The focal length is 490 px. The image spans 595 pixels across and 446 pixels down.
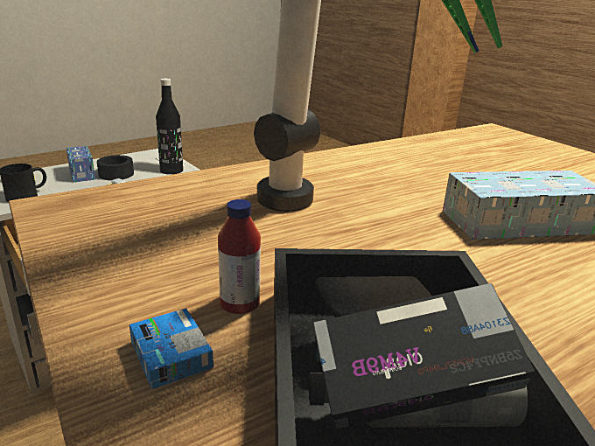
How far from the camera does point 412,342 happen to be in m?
0.436

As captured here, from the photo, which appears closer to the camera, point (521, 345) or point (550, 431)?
point (521, 345)

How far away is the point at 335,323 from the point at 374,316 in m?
0.036

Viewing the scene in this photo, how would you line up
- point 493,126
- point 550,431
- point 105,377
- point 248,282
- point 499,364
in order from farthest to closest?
point 493,126
point 248,282
point 105,377
point 550,431
point 499,364

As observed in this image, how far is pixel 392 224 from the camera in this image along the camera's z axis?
0.910m

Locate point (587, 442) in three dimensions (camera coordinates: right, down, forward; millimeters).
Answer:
(232, 175, 399)

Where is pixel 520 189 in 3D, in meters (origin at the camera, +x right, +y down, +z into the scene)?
(0.396, -0.060, 0.874)

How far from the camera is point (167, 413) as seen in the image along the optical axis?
0.500 metres

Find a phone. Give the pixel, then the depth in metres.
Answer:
(367,292), 0.585 metres

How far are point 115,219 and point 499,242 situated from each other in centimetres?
68.1

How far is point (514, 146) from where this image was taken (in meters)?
1.398

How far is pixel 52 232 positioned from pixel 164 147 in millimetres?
787

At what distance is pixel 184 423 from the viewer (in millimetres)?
489

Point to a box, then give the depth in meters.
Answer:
(526, 204), 0.853 meters

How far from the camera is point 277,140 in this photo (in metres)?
0.883

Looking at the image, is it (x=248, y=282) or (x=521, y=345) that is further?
(x=248, y=282)

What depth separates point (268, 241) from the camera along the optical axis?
2.721 ft

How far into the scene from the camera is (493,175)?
0.934 metres

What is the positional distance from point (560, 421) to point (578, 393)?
5.61 inches
